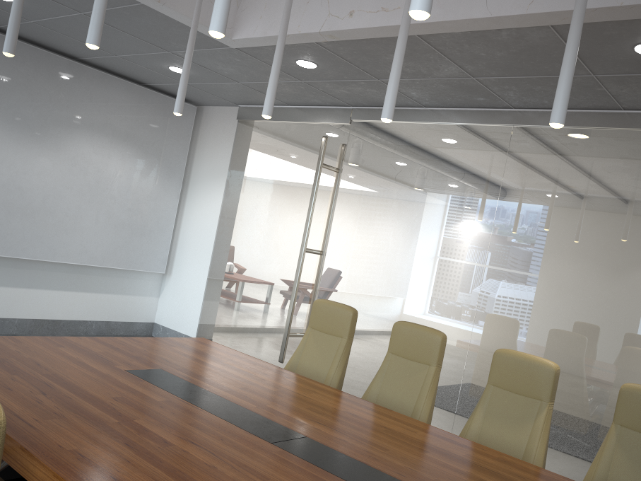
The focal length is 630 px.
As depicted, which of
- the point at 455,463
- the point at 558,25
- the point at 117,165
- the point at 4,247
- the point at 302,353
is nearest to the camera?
the point at 455,463

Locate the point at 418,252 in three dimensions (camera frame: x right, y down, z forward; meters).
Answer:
(1.04, 0.13, 6.66)

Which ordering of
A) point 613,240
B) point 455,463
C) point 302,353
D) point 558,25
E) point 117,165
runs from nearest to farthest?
point 455,463, point 558,25, point 302,353, point 613,240, point 117,165

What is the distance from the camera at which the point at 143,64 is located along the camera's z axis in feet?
24.2

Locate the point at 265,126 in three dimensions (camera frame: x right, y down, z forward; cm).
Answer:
(-73, -152, 836)

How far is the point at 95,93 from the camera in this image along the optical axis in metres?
7.91

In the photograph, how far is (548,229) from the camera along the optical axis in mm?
5836

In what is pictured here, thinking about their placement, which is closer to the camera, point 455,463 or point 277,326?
point 455,463

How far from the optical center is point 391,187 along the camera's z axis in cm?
698

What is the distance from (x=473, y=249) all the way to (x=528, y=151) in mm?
1072

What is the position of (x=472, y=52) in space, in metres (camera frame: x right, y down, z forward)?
(1.16, -1.43, 4.82)

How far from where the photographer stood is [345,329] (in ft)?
16.3

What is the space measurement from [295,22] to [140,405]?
3.42 m

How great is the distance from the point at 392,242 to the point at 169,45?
309cm

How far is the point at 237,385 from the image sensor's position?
3.83 meters

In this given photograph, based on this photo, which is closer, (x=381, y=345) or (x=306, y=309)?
(x=381, y=345)

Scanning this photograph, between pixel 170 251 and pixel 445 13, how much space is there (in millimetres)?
6159

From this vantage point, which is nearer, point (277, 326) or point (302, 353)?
point (302, 353)

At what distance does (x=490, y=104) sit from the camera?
617cm

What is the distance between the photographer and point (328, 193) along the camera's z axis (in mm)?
7537

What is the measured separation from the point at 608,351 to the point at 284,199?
4.18 m

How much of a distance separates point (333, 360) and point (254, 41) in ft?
9.40

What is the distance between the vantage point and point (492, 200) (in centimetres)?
622
